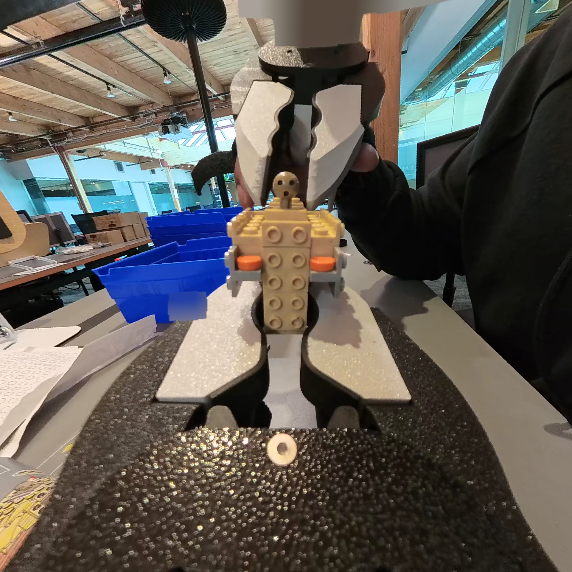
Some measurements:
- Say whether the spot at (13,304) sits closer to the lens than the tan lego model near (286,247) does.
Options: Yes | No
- No
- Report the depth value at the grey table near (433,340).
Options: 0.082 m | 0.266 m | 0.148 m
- 0.266 m
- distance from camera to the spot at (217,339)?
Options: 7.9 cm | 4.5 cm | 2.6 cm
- 7.9 cm
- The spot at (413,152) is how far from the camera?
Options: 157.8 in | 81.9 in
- 157.8 in
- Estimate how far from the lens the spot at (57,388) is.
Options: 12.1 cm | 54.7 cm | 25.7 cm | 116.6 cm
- 25.7 cm
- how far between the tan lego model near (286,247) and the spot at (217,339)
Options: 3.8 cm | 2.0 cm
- 3.8 cm
